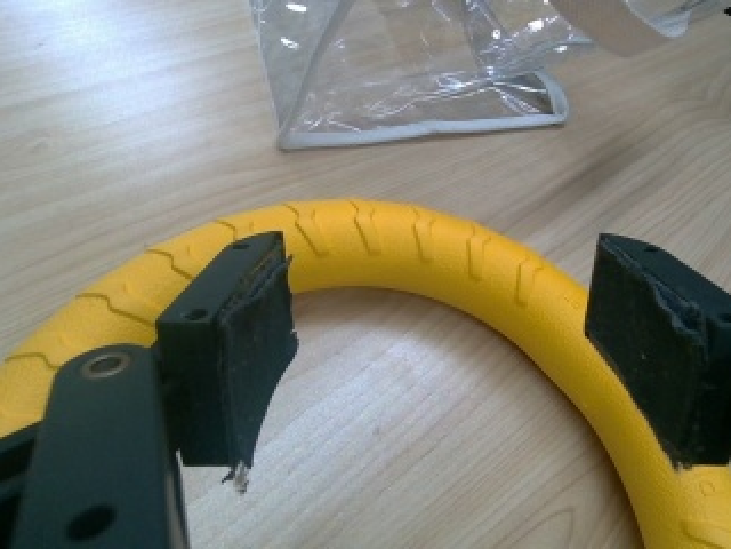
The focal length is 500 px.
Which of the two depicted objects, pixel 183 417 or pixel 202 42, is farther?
pixel 202 42

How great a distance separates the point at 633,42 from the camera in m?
0.241

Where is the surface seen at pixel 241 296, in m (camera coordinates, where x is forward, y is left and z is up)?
(0.083, 0.020, -0.004)

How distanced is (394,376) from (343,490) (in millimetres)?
53

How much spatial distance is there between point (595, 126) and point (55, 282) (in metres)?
0.346

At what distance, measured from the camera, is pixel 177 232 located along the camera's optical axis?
255mm

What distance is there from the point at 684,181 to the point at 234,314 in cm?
35.6

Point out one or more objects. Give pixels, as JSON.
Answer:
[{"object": "ring", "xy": [416, 243]}]

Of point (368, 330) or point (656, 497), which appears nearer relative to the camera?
point (656, 497)

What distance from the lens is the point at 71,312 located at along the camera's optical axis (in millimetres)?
184

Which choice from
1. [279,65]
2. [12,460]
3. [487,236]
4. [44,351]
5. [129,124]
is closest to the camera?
[12,460]

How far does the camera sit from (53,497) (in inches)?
2.10

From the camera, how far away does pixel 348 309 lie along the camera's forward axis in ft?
0.786

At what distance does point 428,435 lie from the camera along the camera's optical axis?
211mm

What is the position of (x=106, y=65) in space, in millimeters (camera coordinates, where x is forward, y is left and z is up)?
(318, 158, 128)

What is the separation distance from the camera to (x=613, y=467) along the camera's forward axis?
0.211 m

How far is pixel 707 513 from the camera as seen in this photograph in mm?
166

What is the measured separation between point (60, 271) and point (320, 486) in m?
0.152
